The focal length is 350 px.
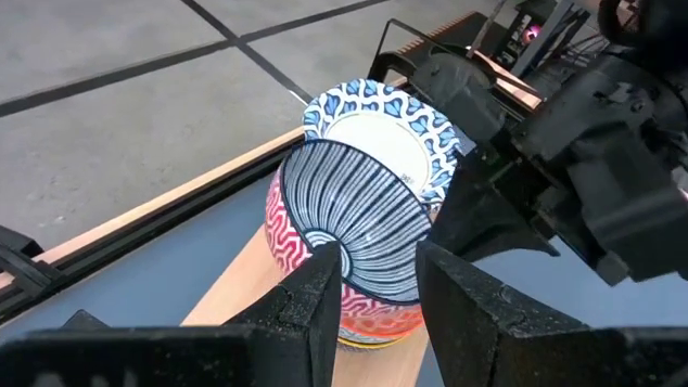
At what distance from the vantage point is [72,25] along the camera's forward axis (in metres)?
1.75

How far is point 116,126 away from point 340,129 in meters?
1.43

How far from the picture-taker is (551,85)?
2.75 meters

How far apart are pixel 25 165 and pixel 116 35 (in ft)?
2.91

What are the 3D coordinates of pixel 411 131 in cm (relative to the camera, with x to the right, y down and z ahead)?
(8.6, -7.9, 44.8)

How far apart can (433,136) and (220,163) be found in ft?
4.11

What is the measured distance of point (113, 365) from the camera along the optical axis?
3.6 centimetres

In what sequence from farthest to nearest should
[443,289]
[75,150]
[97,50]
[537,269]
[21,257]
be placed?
[97,50]
[75,150]
[537,269]
[21,257]
[443,289]

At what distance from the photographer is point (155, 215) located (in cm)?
36.6

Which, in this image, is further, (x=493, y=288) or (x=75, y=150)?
(x=75, y=150)

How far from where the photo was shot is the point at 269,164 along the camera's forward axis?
451 millimetres

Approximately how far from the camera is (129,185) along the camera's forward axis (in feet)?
4.38

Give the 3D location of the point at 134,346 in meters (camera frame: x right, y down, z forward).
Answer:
(-0.021, 0.015, 0.035)

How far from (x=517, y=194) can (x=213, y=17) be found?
7.902ft

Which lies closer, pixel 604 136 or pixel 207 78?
pixel 604 136

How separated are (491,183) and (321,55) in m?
2.23

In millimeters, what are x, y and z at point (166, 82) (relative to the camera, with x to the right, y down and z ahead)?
(-860, -536, 1702)

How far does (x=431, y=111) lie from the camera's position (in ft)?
1.41

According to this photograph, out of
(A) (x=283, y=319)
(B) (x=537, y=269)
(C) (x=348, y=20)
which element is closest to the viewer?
(A) (x=283, y=319)

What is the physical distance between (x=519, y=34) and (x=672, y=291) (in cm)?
300.4

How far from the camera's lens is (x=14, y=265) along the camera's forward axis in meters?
0.29

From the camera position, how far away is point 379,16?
9.232 feet

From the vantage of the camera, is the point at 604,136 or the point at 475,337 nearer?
the point at 475,337
